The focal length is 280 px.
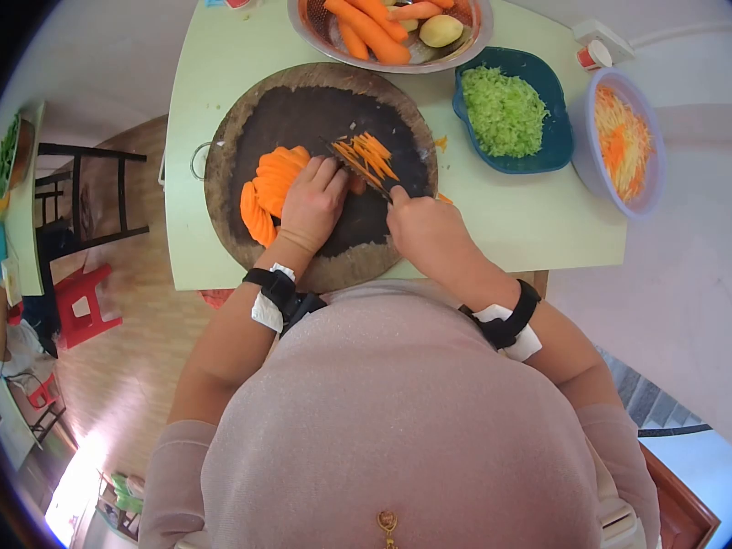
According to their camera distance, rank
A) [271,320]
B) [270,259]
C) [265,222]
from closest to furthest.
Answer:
[271,320]
[270,259]
[265,222]

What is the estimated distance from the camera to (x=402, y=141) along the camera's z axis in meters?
0.37

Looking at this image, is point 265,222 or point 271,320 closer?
point 271,320

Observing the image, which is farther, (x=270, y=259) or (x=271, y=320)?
(x=270, y=259)

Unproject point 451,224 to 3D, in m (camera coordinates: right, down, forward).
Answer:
(0.085, -0.050, 0.271)

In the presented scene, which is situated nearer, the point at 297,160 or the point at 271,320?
the point at 271,320

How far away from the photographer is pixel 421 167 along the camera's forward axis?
0.38 m

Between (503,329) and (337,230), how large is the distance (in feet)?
0.82

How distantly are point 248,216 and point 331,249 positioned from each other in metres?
0.13

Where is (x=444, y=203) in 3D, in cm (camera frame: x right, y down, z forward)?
(8.1, -7.5, 28.3)

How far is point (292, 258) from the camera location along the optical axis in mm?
326

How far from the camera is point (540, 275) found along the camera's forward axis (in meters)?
1.28

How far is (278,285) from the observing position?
0.31 m

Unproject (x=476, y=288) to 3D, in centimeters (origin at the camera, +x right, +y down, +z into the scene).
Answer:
(10.5, 1.4, 25.5)

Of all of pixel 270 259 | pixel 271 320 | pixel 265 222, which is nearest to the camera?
pixel 271 320

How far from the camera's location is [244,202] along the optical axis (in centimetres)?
35.4

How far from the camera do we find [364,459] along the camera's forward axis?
0.427 feet

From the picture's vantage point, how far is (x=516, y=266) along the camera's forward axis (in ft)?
1.45

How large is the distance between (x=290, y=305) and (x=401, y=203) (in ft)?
0.57

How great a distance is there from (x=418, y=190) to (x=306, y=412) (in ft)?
1.07

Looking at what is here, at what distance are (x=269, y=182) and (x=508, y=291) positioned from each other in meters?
0.32

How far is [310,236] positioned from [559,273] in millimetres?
1178

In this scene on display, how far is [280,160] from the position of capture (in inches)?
13.38
